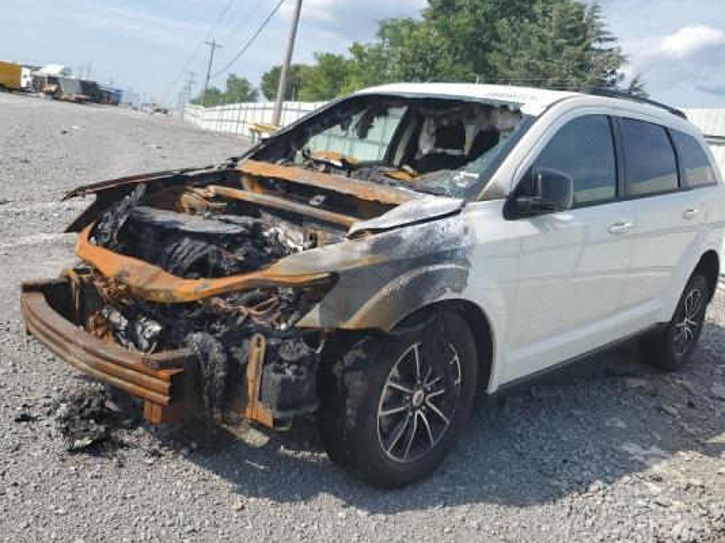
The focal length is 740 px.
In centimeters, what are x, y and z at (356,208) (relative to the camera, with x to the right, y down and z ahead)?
(-3, -35, 414)

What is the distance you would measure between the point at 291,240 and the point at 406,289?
39.1 inches

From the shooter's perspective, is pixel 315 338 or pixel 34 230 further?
pixel 34 230

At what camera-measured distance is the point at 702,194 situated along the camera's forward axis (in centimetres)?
562

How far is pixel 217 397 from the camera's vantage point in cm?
312

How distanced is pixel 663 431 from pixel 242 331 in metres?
3.13

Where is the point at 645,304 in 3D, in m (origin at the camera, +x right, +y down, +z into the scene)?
(1.98, 0.23, 5.13)

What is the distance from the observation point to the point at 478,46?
50042mm

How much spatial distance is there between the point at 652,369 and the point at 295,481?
3.66m

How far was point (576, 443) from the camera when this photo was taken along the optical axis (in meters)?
4.45

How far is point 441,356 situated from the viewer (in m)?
3.53

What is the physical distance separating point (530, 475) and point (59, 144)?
43.4 ft

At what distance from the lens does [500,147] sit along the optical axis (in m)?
4.00

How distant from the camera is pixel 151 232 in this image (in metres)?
3.90

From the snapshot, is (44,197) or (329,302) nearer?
(329,302)

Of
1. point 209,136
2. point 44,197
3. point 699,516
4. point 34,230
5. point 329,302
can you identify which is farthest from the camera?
point 209,136

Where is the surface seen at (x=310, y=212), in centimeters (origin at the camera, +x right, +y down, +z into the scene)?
(-28, -32, 398)

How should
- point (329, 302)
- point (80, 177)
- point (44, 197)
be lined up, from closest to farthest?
point (329, 302) → point (44, 197) → point (80, 177)

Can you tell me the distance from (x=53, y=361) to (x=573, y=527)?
3019 mm

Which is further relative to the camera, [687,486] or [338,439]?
[687,486]

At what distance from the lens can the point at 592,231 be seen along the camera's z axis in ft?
13.9

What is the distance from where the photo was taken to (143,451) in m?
3.60

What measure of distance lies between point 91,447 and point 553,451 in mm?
2489
